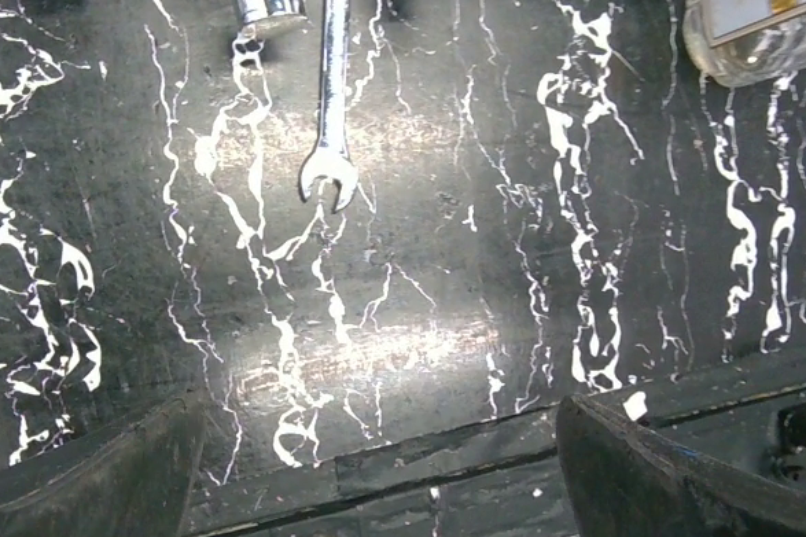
the labelled bottle lateral side relative to the gripper	Right
the labelled bottle approach-axis distance ahead of gripper	28.6 cm
forward fingertip travel left to the wrench	20.9 cm
the wrench L/R of the gripper	Left
